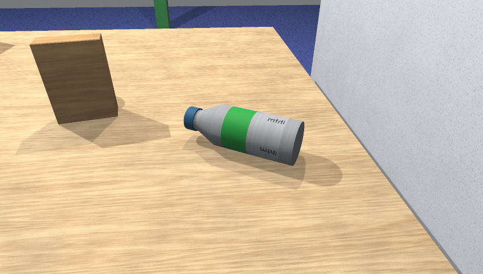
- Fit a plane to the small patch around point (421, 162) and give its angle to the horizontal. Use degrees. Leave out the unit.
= 90
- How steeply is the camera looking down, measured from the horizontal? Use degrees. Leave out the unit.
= 33
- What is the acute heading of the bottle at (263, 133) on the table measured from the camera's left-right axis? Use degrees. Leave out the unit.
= 24
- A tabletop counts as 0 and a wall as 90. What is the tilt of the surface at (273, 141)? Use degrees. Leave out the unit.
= 65
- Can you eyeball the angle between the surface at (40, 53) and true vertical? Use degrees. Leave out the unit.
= 0
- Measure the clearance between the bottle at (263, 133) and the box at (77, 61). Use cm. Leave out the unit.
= 12.4
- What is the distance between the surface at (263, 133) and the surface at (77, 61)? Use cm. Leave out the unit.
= 26.1
